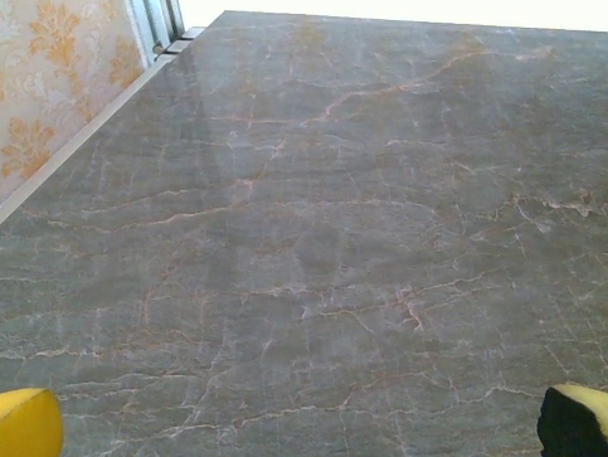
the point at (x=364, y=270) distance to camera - 23.1 cm
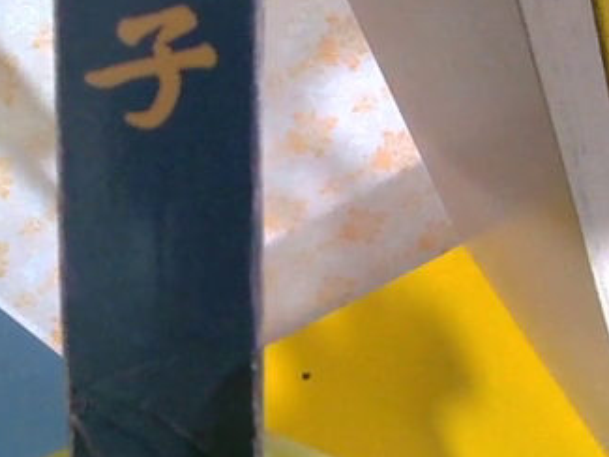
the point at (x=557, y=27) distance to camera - 14.0 cm
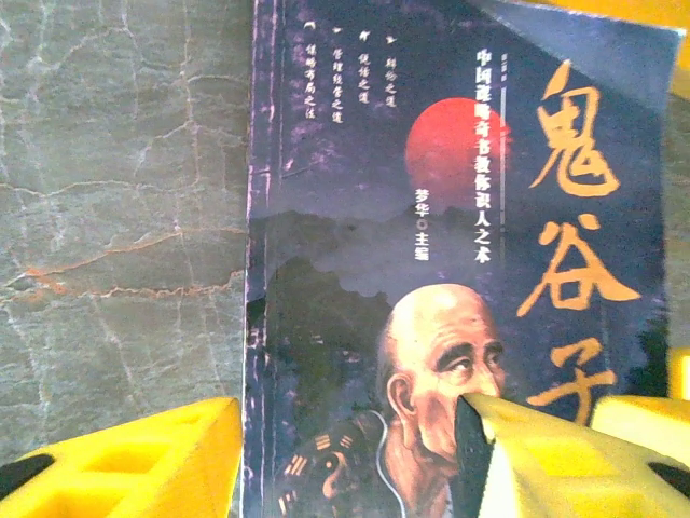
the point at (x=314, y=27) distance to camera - 12.1 cm
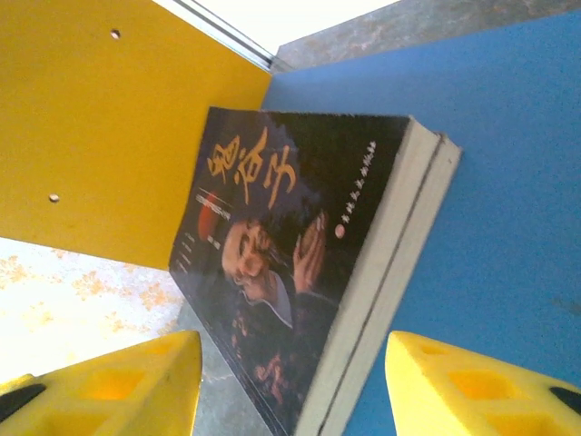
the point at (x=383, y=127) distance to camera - 14.7 cm
